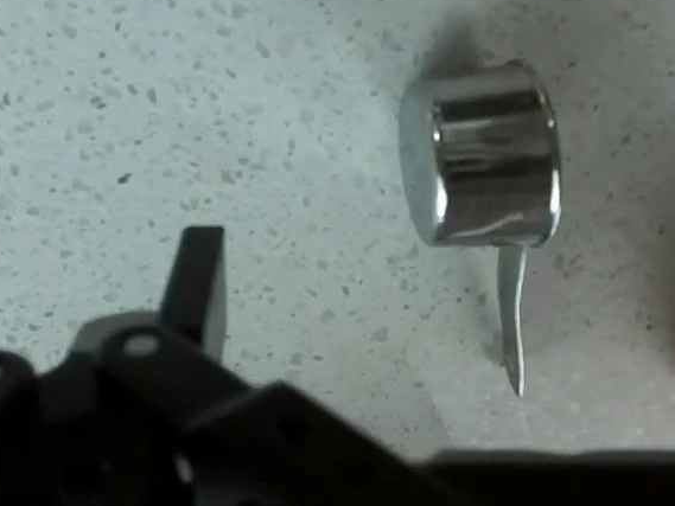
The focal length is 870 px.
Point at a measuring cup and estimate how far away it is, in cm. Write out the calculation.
Position in the image: (484, 158)
Edge pixels: (418, 236), (558, 223)
Apparent span = √((558 - 418)² + (236 - 223)²) = 141 px
True span ≈ 3.8 cm
Distance from the camera = focal length · true span / apparent span = 870 · 3.8 / 141 = 23.4 cm
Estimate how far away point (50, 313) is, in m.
0.262
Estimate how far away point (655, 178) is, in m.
0.295
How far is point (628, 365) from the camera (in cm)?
32.1
